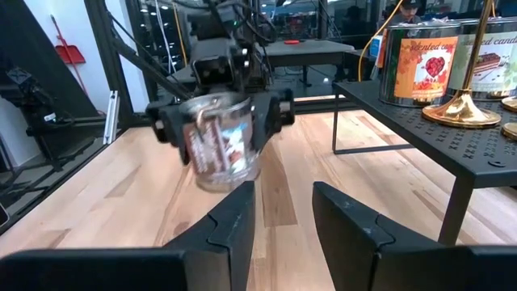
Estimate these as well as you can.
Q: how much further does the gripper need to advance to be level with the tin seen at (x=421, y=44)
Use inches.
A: 9.0 inches
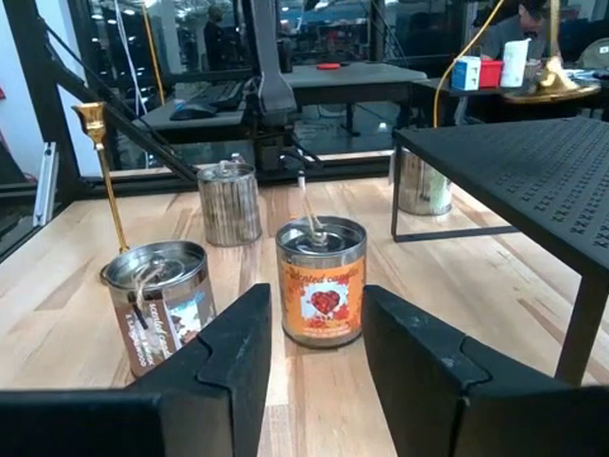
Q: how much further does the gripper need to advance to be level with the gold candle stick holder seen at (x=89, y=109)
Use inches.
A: 12.9 inches
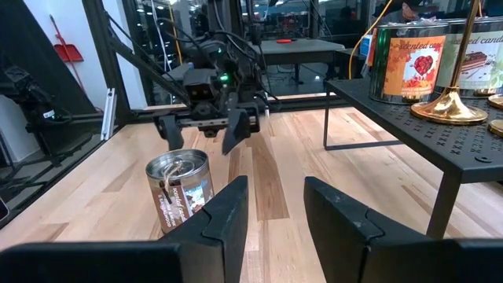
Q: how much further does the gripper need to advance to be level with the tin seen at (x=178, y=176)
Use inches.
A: 6.3 inches
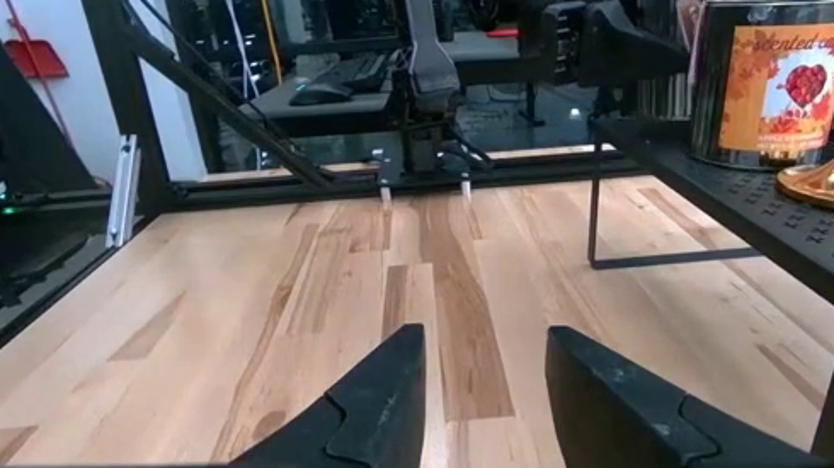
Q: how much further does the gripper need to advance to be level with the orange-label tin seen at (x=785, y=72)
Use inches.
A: 8.8 inches
